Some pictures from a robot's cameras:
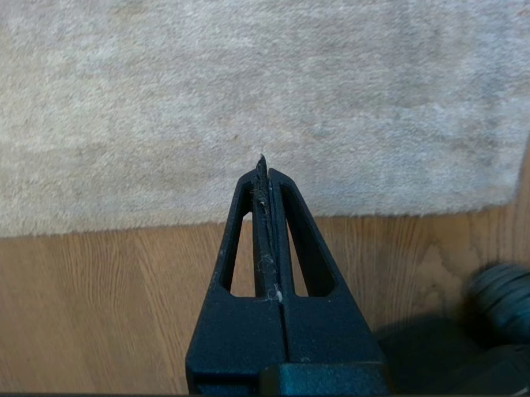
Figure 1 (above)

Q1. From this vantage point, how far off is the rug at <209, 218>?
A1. 0.482 m.

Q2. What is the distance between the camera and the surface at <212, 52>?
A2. 0.402 m.

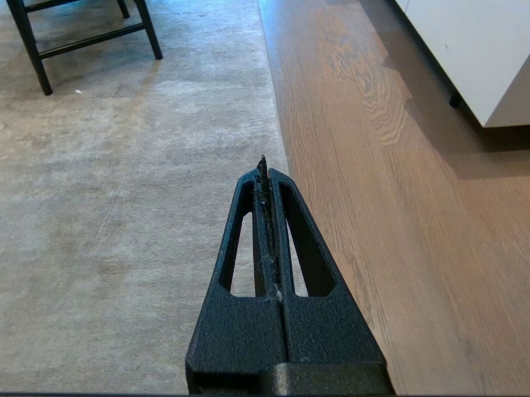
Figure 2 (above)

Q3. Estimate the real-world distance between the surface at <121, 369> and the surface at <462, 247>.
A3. 0.760 m.

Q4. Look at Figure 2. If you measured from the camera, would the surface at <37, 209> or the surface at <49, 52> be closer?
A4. The surface at <37, 209>.

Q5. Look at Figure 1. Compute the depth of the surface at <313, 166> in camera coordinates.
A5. 0.456 m.

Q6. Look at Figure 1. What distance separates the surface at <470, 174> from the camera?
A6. 0.457 m.

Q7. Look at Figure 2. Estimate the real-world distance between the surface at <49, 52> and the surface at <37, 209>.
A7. 0.544 m.

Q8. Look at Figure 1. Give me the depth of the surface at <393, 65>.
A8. 0.416 m.

